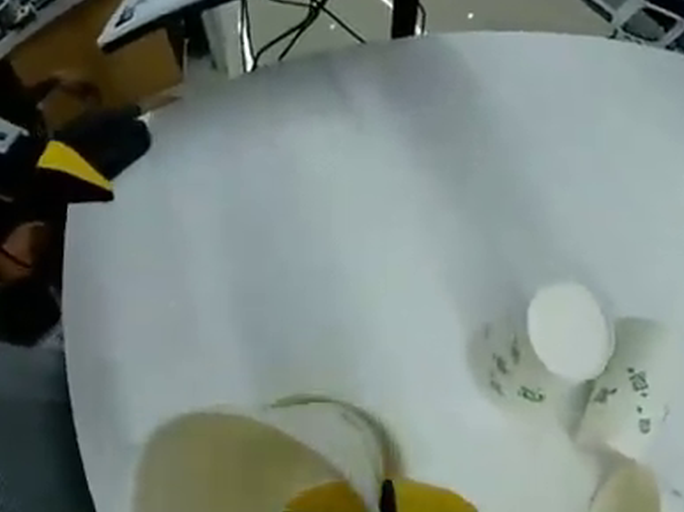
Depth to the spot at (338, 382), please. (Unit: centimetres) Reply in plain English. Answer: In camera coordinates, the spot at (338, 382) has a depth of 23.0 cm.
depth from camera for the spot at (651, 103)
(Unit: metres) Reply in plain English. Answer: Measured from the camera, the spot at (651, 103) is 0.374 m away.
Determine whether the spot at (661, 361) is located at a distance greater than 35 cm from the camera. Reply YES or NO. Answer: NO
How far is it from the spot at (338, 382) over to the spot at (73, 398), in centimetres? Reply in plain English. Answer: The spot at (338, 382) and the spot at (73, 398) sit about 22.6 cm from each other.
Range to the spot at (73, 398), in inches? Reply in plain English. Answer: The spot at (73, 398) appears at a camera distance of 9.1 in.
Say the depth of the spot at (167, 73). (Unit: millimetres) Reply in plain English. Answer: Looking through the camera, the spot at (167, 73) is about 1435 mm away.
